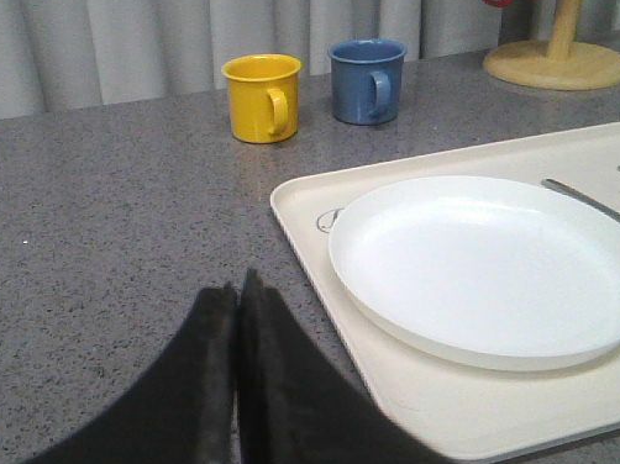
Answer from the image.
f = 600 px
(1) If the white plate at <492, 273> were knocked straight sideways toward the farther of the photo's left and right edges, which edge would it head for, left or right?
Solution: left
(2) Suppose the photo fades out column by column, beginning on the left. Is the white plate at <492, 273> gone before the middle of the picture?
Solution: no
